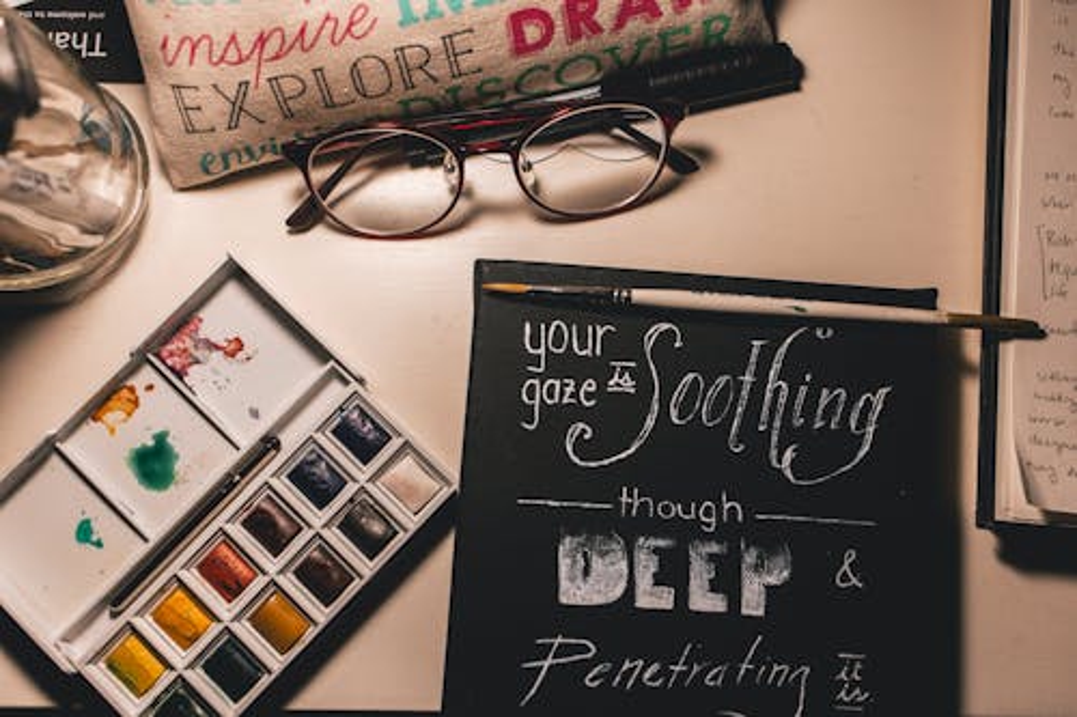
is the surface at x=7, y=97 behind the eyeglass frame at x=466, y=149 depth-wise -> No.
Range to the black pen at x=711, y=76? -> From where the picture was taken, the black pen at x=711, y=76 is about 53.0 centimetres away.
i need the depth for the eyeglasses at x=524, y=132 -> The depth of the eyeglasses at x=524, y=132 is 52.0 centimetres.
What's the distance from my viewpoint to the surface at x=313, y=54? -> The distance between the camera and the surface at x=313, y=54 comes out to 50.9 centimetres.
